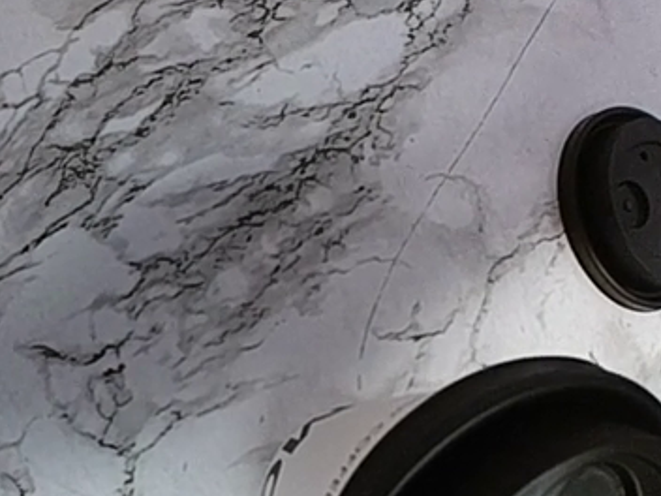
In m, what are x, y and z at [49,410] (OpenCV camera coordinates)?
(-0.086, 0.048, 0.175)

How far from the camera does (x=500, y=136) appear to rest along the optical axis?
0.241 meters

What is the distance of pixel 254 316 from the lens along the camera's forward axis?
0.656ft

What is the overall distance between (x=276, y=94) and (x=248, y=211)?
0.043 meters

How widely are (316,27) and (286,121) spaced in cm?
4.1

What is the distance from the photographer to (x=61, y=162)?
0.623 feet

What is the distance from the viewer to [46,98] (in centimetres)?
19.2

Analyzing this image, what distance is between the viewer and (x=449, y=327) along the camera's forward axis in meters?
0.220

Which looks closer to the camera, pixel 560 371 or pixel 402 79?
pixel 560 371

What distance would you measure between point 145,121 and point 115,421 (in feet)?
0.318

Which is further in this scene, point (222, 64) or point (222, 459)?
point (222, 64)

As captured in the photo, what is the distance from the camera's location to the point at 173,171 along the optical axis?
200 mm

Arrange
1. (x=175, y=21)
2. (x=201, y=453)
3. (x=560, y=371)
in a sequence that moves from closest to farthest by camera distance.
(x=560, y=371), (x=201, y=453), (x=175, y=21)

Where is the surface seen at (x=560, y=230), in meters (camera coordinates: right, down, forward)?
(0.092, -0.009, 0.243)

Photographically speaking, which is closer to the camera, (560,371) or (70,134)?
(560,371)

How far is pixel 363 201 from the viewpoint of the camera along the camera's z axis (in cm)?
21.8

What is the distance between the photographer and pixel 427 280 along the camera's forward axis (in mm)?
220

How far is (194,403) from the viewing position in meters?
0.189

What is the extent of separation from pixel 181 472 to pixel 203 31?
14.9cm

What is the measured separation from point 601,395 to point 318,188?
0.133m

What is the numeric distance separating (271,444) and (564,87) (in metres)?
0.189

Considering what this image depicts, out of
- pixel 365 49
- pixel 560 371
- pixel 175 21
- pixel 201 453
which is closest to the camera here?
pixel 560 371

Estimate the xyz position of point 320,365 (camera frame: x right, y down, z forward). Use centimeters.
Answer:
(-0.3, 3.8, 20.3)
